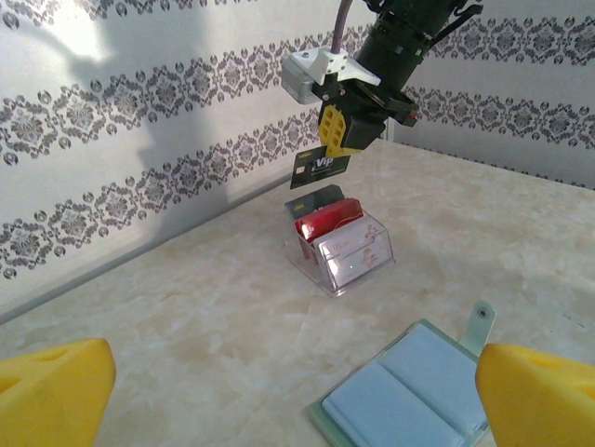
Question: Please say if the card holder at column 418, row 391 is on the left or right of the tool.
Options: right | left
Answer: right

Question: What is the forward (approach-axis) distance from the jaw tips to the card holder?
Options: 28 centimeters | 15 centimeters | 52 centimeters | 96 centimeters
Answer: 15 centimeters

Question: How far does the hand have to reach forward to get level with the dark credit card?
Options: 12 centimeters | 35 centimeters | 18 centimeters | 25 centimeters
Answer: 35 centimeters

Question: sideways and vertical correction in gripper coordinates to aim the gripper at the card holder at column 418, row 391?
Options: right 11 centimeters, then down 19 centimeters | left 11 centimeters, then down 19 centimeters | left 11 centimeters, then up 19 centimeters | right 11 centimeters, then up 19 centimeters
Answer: right 11 centimeters, then down 19 centimeters

